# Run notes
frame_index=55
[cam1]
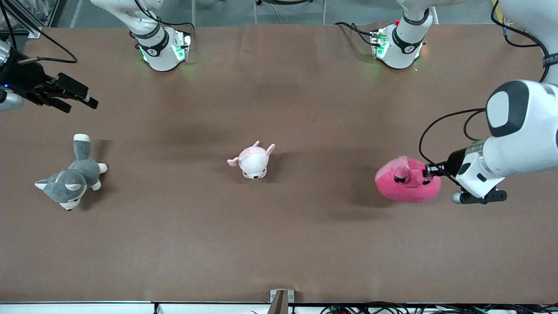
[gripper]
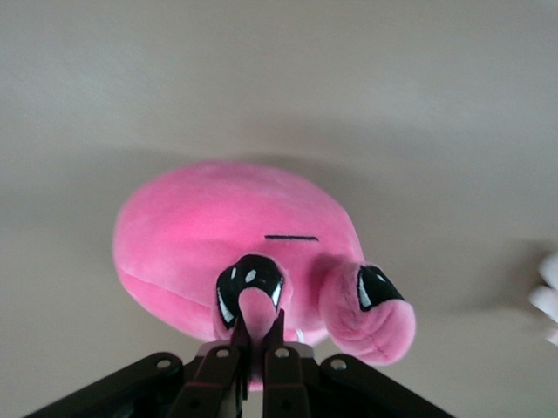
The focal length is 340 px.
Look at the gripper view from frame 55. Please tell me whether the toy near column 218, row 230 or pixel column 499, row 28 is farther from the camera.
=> pixel column 499, row 28
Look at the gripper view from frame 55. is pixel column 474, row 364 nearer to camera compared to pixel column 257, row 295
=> no
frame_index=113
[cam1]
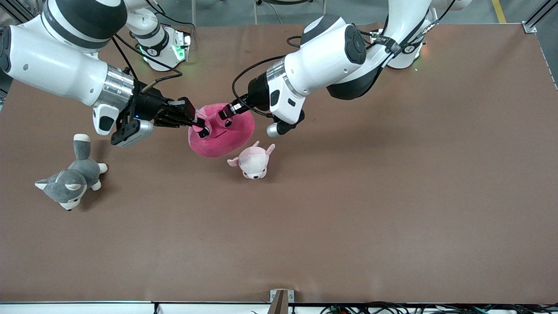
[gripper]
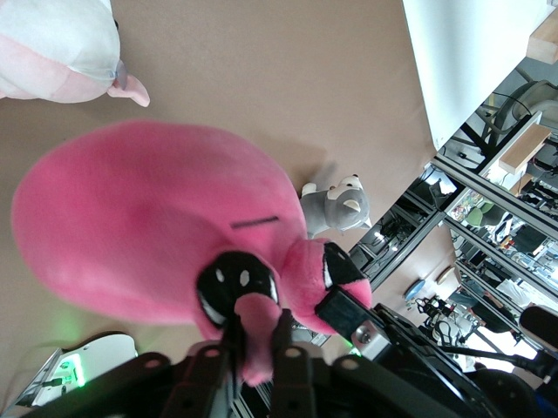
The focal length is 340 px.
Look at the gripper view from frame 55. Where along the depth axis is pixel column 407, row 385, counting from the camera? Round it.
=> 55 cm
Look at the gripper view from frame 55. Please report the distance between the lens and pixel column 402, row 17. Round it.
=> 38 cm
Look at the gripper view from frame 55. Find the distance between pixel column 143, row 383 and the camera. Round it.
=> 10 cm
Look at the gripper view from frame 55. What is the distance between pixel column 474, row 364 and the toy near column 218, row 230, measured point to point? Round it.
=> 56 cm
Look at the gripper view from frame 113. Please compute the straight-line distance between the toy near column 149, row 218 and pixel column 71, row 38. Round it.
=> 17 cm
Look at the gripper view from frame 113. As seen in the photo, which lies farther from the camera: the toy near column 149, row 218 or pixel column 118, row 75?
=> pixel column 118, row 75
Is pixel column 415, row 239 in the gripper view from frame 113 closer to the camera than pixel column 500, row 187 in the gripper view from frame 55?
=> no
